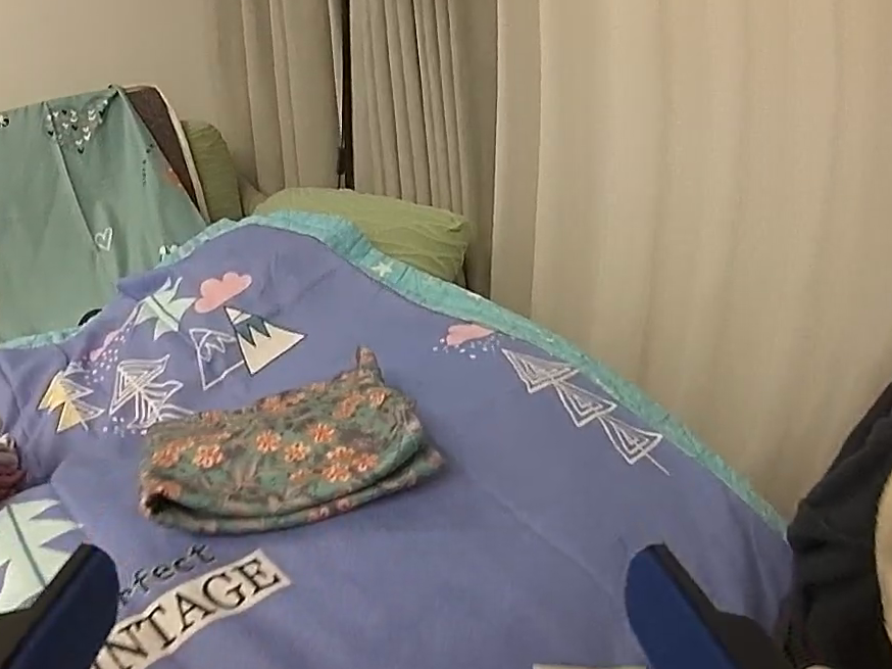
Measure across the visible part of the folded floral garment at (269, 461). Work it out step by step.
Real span ~ 19.9 cm
Endpoints: (141, 510), (415, 406)
Span in pixels = sqrt((415 - 141)**2 + (510 - 406)**2) = 293 px
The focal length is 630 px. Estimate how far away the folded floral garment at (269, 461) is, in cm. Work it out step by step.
Depth = focal length * real span / span in pixels = 630 * 19.9 / 293 = 42.8 cm
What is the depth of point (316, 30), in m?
1.217
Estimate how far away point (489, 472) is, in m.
0.484
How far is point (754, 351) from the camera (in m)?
0.777
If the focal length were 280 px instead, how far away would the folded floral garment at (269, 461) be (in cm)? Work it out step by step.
Depth = focal length * real span / span in pixels = 280 * 19.9 / 293 = 19.0 cm
